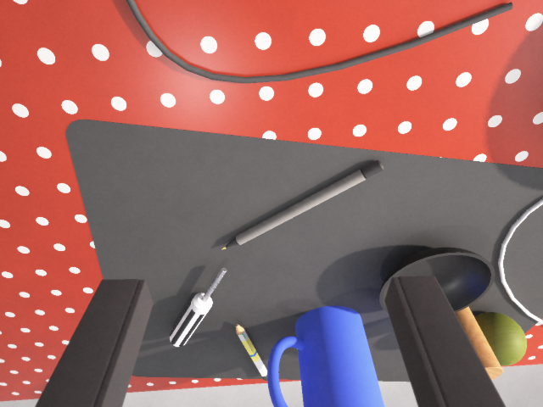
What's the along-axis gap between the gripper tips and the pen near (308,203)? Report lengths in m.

0.135 m

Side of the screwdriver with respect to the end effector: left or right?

Left

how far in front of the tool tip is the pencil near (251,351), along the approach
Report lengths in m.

0.139 m

